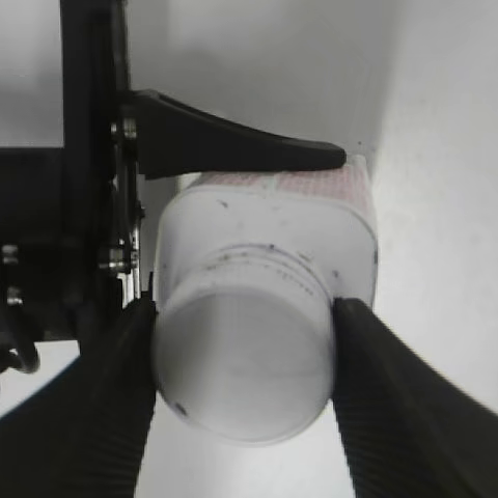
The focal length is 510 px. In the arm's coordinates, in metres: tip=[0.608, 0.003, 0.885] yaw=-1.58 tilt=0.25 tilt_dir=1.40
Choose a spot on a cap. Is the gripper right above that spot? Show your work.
Cap: at (243, 363)
Where the gripper would land: (246, 336)
Error right in the picture ≈ 0.004 m
Error up in the picture ≈ 0.007 m (measured parallel to the ground, though from here the point appears below the landing spot)
Picture right, in the arm's axes = (cos(yaw), sin(yaw)) = (cos(-1.58), sin(-1.58)) = (-0.009, -1.000)
Picture up, in the arm's axes = (-sin(yaw), cos(yaw)) = (1.000, -0.009)
Move = error right × picture right + error up × picture up = 0.004 × (-0.009, -1.000) + 0.007 × (1.000, -0.009) = (0.007, -0.004) m
New position = tip + move = (0.608, 0.003) + (0.007, -0.004) = (0.615, -0.001) m
Distance to move = √(0.007² + (-0.004)²) = 0.008 m
Lined up (within 0.02 m)? 0.008 < 0.02, so yes
